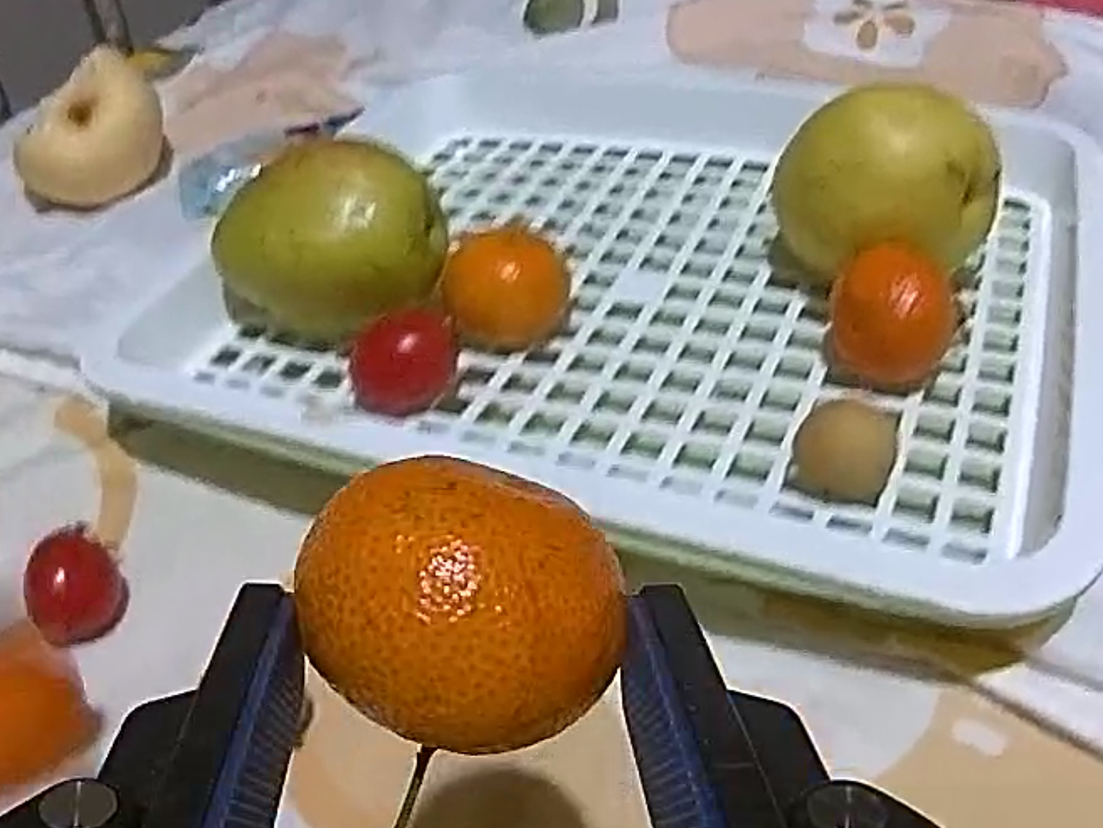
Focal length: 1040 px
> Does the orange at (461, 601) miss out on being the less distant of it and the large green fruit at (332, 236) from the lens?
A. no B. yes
A
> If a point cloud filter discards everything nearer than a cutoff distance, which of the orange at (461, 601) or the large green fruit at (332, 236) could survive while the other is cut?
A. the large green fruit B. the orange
A
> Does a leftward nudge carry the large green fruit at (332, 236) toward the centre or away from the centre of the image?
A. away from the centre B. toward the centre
A
